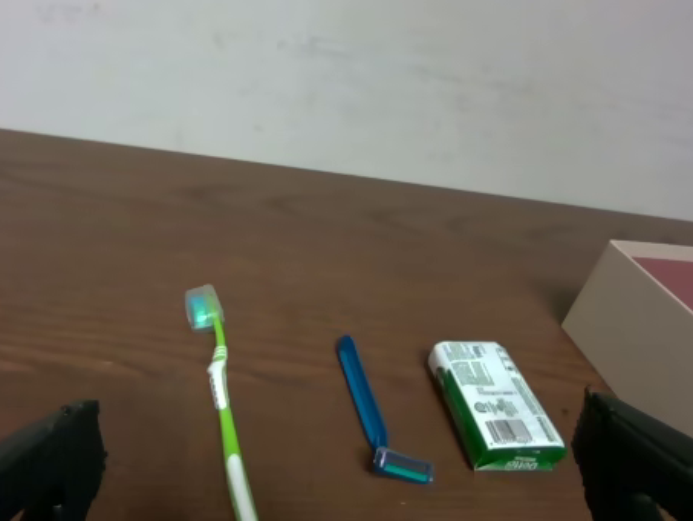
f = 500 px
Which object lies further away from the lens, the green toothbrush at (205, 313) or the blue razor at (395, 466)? green toothbrush
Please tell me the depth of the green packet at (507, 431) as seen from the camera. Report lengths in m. 0.289
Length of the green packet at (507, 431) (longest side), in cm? 8.7
